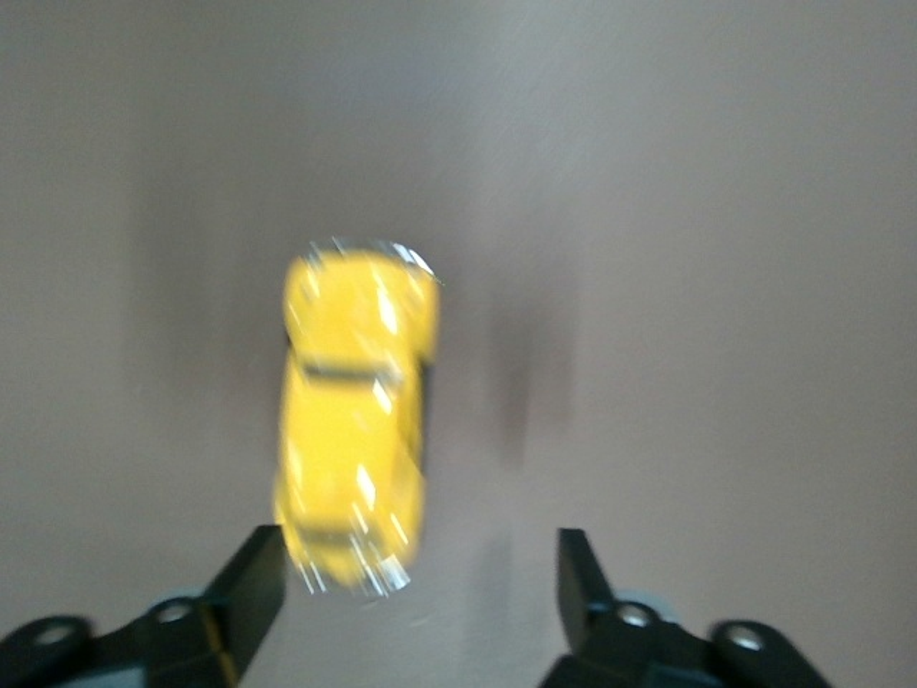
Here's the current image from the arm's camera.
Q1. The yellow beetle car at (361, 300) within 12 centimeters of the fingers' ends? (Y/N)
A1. Y

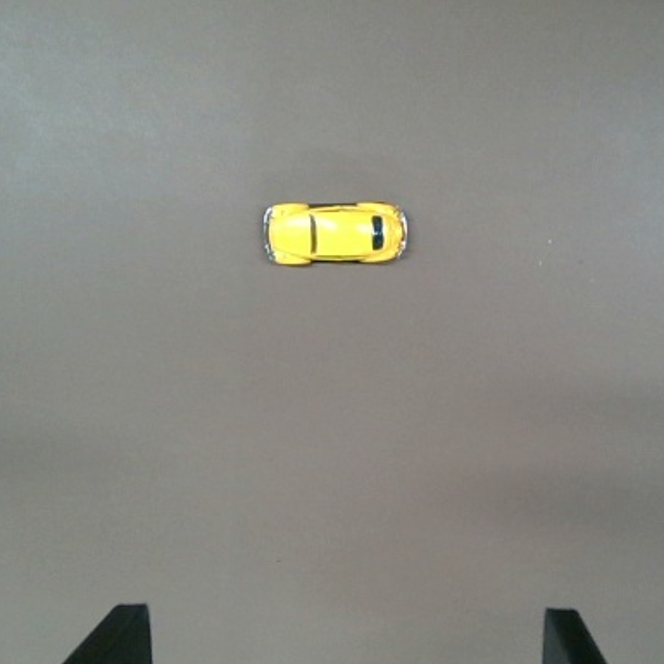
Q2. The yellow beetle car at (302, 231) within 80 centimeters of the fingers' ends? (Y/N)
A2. Y

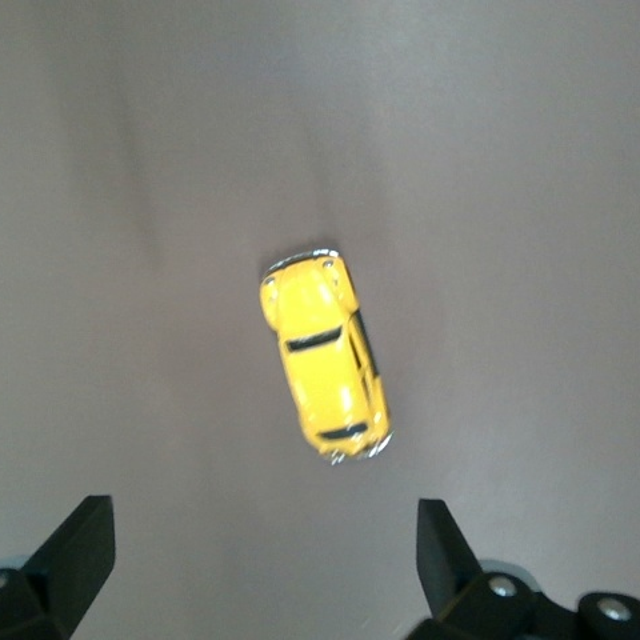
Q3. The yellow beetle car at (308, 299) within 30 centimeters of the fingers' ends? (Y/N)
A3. Y

